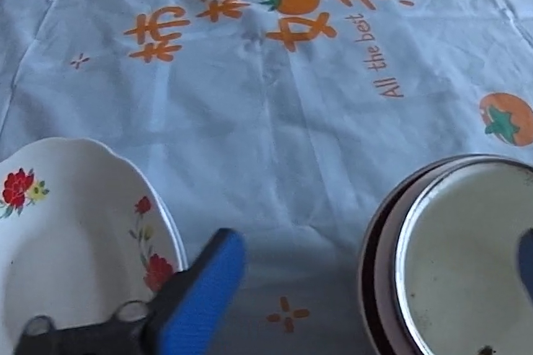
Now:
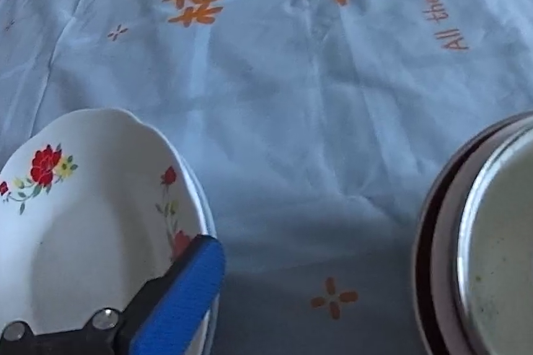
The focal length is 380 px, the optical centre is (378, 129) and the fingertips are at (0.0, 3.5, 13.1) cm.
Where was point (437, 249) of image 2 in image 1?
[379, 270]
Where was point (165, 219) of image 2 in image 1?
[139, 243]
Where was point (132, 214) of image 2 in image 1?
[104, 239]
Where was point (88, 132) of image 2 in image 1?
[62, 160]
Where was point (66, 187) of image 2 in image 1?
[38, 210]
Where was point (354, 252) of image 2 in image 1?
[304, 275]
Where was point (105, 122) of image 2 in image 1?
[79, 151]
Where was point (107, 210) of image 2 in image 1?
[79, 234]
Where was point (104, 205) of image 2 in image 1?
[76, 230]
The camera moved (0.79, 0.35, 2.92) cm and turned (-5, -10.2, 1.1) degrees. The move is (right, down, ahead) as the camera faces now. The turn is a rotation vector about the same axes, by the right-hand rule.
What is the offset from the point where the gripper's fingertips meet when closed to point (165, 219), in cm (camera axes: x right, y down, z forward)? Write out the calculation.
Same point in image 1: (139, 243)
Lens distortion: too large to triangulate
Depth by eye ≈ 14.7 cm
Right of the camera ≈ -9.5 cm
Down from the camera ≈ 4.0 cm
From the fingertips = (right, down, depth) - fingertips = (-9.5, 4.0, 14.7) - (0.0, 3.5, 13.1) = (-9.5, 0.5, 1.6) cm
If I closed now, would that point be between the fingertips? no
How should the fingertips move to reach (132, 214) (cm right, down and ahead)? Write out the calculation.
Same point in image 1: (104, 239)
Lens distortion: too large to triangulate
Depth by eye ≈ 16.2 cm
Right of the camera ≈ -12.6 cm
Down from the camera ≈ 4.4 cm
From the fingertips = (right, down, depth) - fingertips = (-12.6, 4.4, 16.2) - (0.0, 3.5, 13.1) = (-12.6, 0.9, 3.1) cm
If I closed now, would that point be between the fingertips? no
